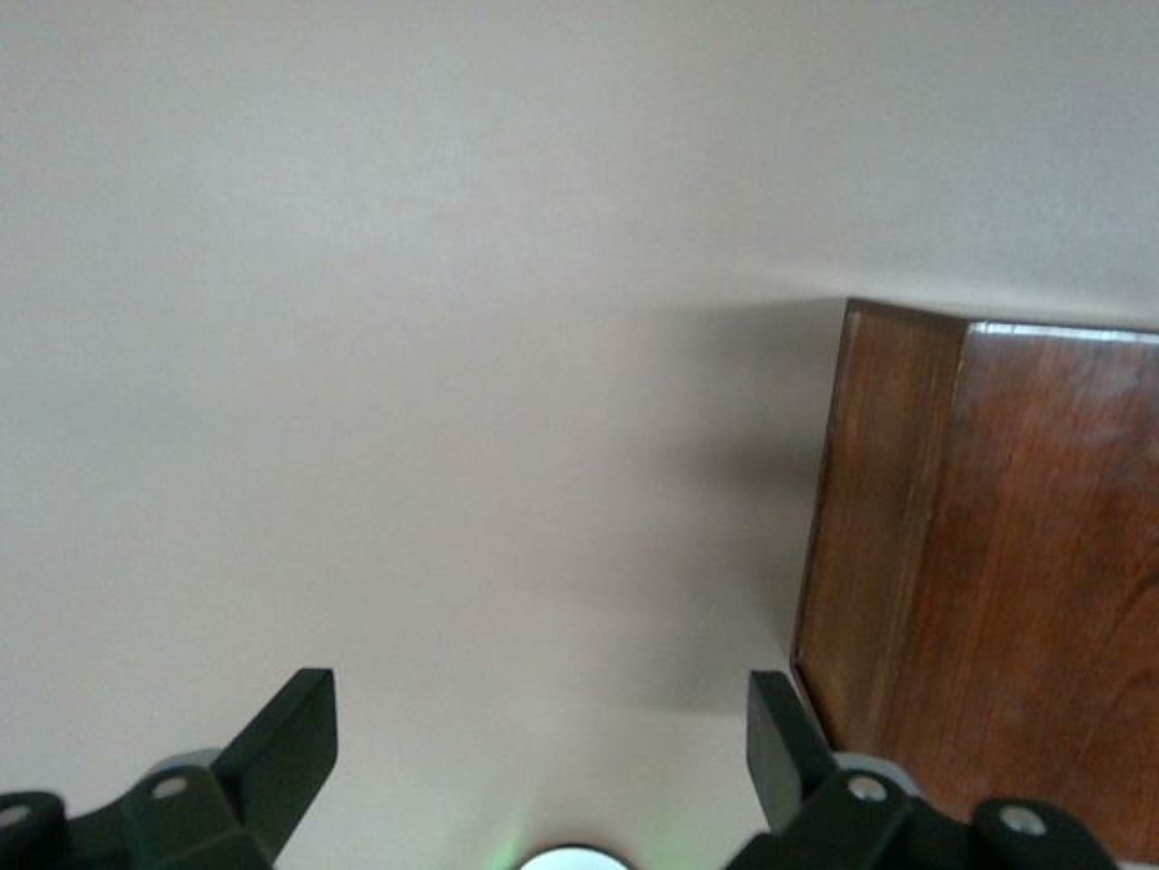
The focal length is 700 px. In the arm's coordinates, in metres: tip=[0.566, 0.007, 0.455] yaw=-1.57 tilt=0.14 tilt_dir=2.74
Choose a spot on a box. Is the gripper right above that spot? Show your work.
Box: pixel (1015, 580)
Where the gripper would land: (602, 400)
Gap right in the image ≈ 0.251 m
Gap up in the image ≈ -0.077 m
Image right, in the arm's axes = (cos(yaw), sin(yaw)) = (cos(-1.57), sin(-1.57)) = (0.001, -1.000)
Image up, in the arm's axes = (-sin(yaw), cos(yaw)) = (1.000, 0.001)
Move = gap right × image right + gap up × image up = 0.251 × (0.001, -1.000) + (-0.077) × (1.000, 0.001) = (-0.077, -0.251) m
New position = tip + move = (0.566, 0.007) + (-0.077, -0.251) = (0.489, -0.244) m
Length of the move = √((-0.077)² + (-0.251)²) = 0.263 m
Lined up (within 0.02 m)? 0.263 ≥ 0.02, so no
